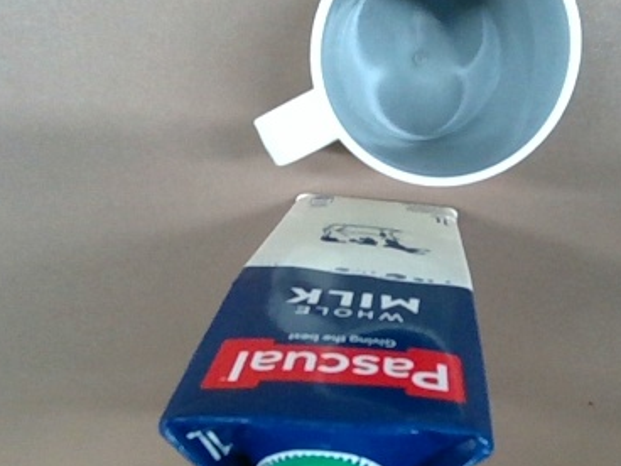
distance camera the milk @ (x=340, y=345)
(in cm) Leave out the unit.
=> 14.8
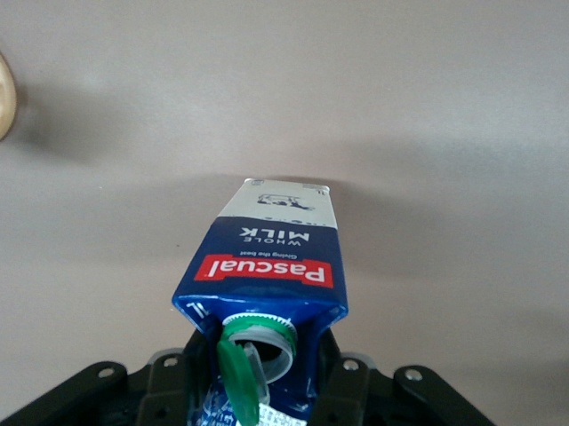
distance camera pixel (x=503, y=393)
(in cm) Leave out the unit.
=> 42.5
